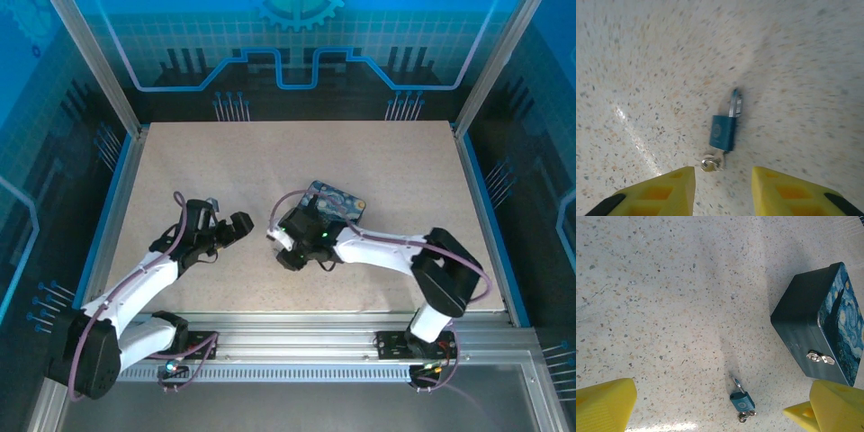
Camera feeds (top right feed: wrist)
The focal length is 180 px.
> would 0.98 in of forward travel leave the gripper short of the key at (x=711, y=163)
yes
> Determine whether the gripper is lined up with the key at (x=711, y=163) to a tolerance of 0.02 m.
no
